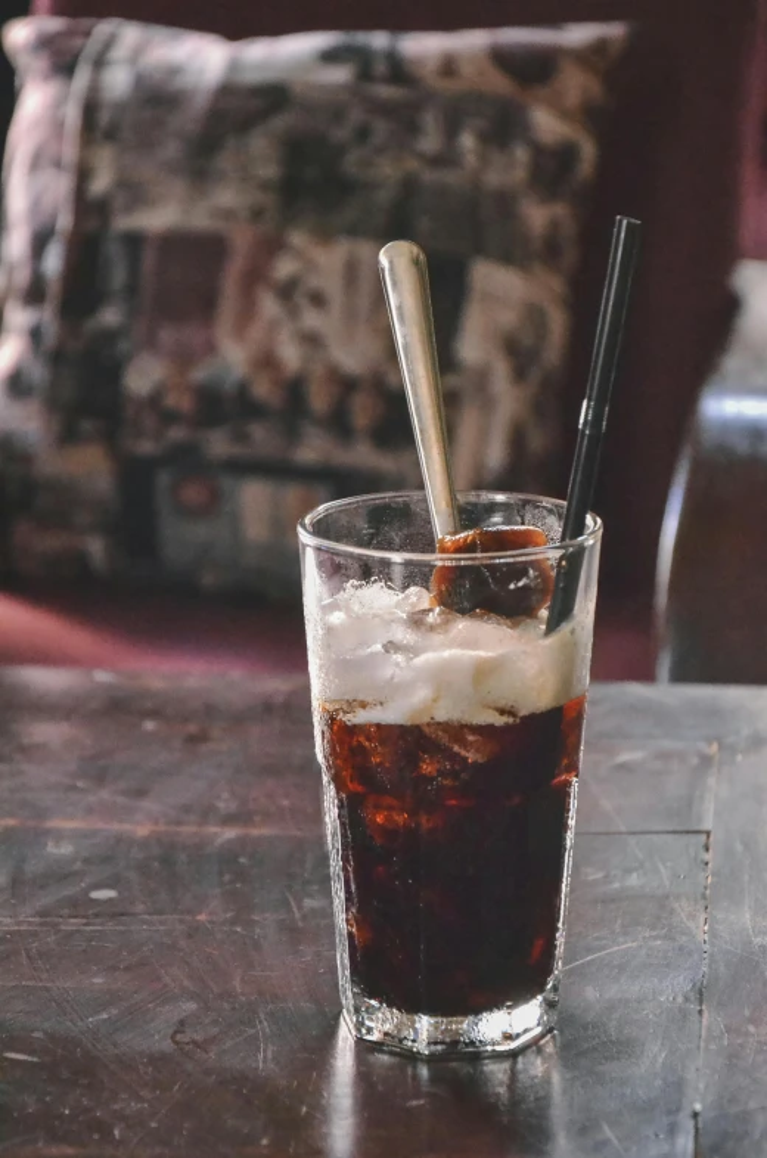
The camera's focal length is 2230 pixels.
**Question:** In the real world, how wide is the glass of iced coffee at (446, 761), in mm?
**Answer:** 73 mm

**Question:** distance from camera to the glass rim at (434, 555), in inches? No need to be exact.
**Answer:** 24 in

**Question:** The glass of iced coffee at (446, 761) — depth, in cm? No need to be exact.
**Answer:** 62 cm

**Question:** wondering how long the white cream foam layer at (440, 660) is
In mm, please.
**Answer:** 77 mm

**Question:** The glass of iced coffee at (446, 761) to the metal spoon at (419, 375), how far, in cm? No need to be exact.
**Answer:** 11 cm

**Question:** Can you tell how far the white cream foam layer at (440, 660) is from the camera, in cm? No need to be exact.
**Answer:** 61 cm

